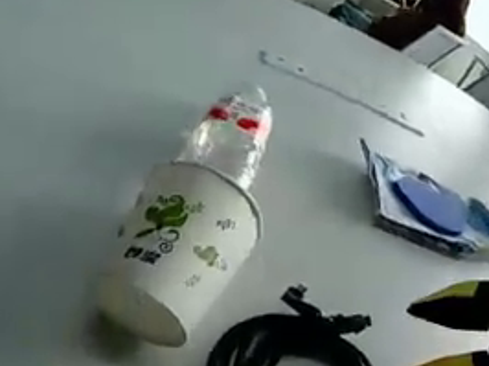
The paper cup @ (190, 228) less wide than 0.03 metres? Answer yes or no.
No.
